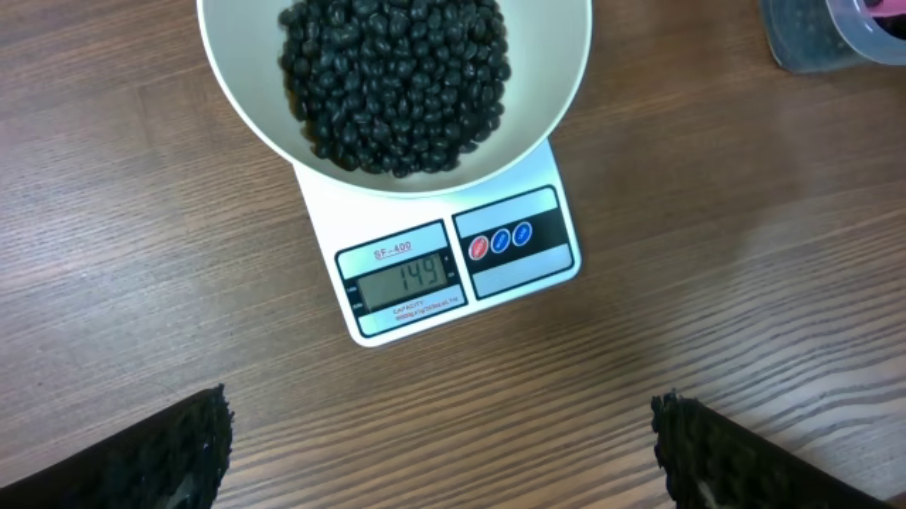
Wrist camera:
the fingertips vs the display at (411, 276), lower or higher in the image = lower
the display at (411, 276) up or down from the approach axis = down
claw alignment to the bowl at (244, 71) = left: 9.5 centimetres; up: 5.6 centimetres
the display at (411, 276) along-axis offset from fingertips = 17.4 centimetres
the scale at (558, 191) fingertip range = 21.7 centimetres
